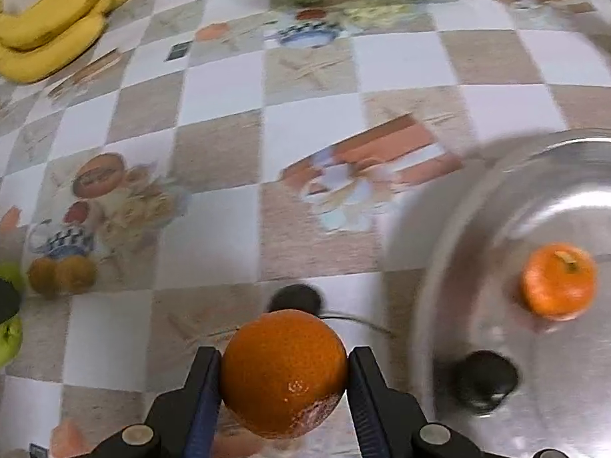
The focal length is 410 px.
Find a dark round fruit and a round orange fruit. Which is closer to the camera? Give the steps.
Dark round fruit: at (483, 377), depth ≈ 15.2 cm
Round orange fruit: at (283, 371), depth ≈ 10.5 cm
Depths: 10.5 < 15.2
Answer: round orange fruit
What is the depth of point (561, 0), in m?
0.242
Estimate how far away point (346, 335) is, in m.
0.197
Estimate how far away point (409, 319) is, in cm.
19.1
